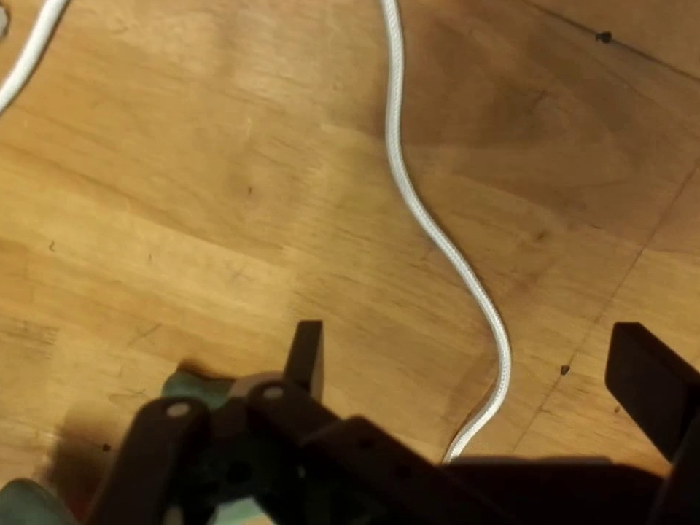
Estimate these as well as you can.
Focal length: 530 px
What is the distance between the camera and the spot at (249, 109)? about 24.3 cm
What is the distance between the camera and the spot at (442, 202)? about 25.6 cm
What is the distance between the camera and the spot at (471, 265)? about 26.8 cm
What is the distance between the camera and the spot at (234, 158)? about 25.3 cm
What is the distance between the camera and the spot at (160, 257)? about 27.5 cm
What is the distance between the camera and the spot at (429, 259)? about 26.8 cm
